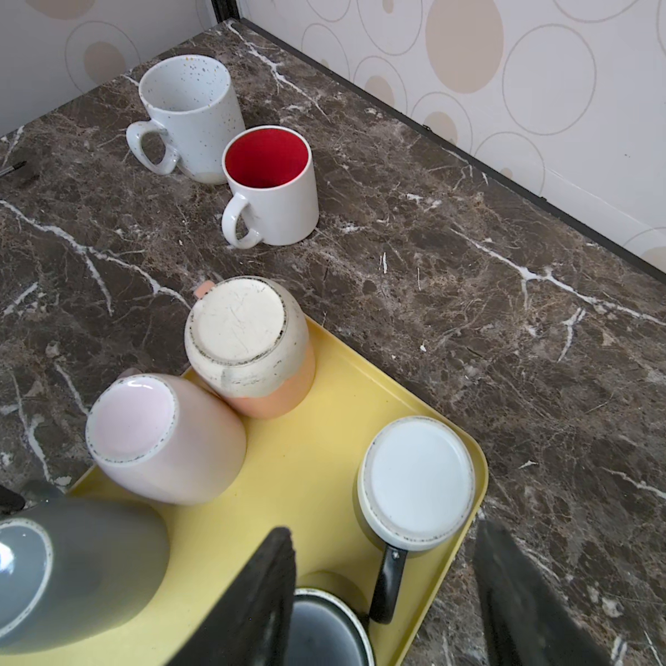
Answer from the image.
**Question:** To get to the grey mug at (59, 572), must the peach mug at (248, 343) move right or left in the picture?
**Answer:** left

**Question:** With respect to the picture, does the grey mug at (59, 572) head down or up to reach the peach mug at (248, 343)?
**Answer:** up

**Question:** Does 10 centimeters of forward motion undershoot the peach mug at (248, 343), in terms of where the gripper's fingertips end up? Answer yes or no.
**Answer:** yes

